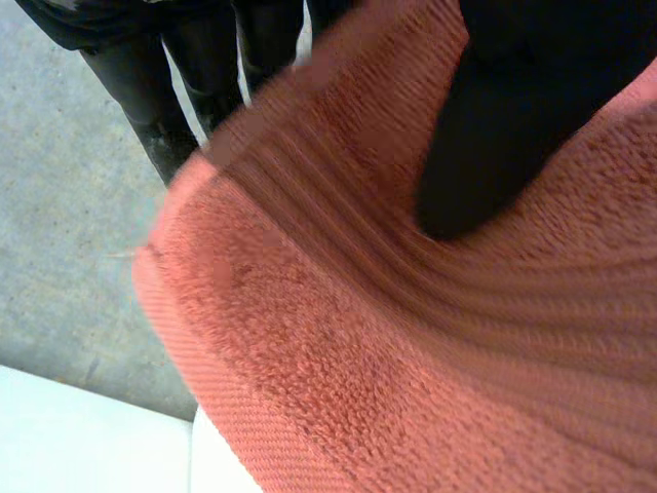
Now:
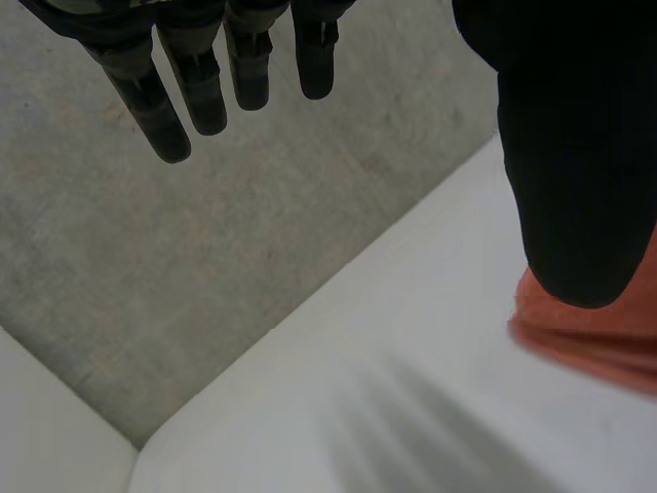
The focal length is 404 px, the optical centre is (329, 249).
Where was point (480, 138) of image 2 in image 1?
out of view
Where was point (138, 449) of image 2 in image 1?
[190, 421]
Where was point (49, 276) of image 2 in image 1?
out of view
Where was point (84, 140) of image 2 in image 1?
out of view
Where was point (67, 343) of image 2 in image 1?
[49, 340]
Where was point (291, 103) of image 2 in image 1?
out of view
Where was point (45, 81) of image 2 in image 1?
out of view
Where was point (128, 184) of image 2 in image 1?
[19, 115]
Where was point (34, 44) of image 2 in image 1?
out of view
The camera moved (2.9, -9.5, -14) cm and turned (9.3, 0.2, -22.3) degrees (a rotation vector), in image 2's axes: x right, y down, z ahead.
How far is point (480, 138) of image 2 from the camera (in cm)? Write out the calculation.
Same point in image 1: out of view, so can't triangulate
Depth by eye ≈ 74.9 cm
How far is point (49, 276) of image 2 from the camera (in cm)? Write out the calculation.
Same point in image 1: out of view, so can't triangulate
Depth by eye ≈ 58.7 cm
